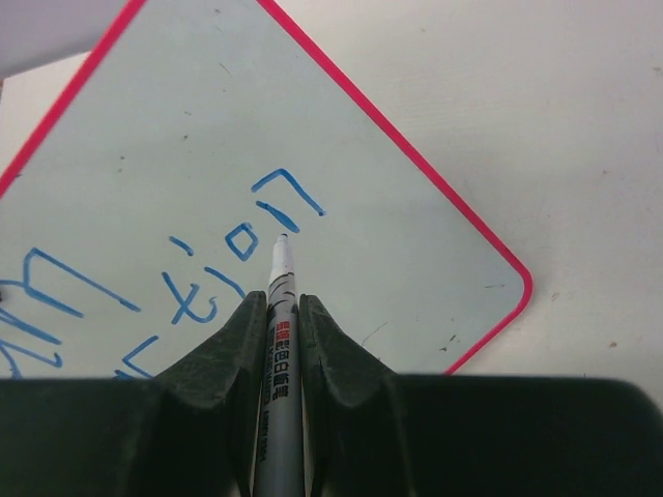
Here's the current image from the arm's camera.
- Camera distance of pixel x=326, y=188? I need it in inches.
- Pixel x=326, y=188 sits about 10.3 in away.
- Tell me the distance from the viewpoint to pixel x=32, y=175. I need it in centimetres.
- Around 21.2 cm.
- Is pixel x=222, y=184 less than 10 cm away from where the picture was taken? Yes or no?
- No.
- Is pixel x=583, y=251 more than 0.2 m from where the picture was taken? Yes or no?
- Yes.
